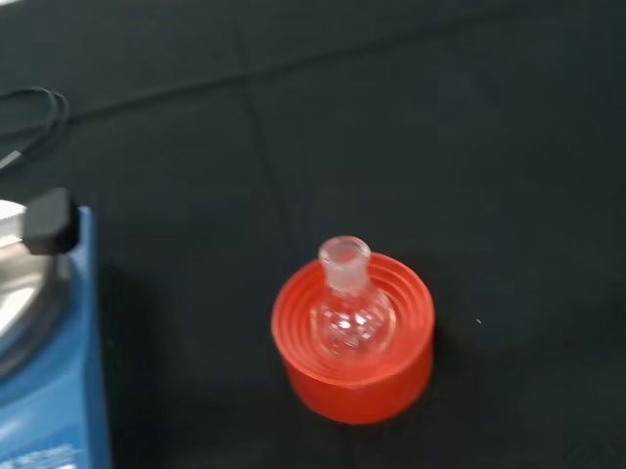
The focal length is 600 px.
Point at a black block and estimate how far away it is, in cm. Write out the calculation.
Position in the image: (50, 219)
Edges: (22, 221), (78, 221)
Span in the image = 78 − 22 = 56 px
Physical span ≈ 3.2 cm
Depth = focal length × physical span / span in the image = 600 × 3.2 / 56 = 34.3 cm
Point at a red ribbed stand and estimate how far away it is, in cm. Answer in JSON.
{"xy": [358, 399], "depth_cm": 33.6}
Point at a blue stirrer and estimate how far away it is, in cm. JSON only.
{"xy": [60, 390], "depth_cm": 33.6}
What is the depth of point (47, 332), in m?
0.36
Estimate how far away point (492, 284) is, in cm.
41.3
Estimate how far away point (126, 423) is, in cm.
38.3
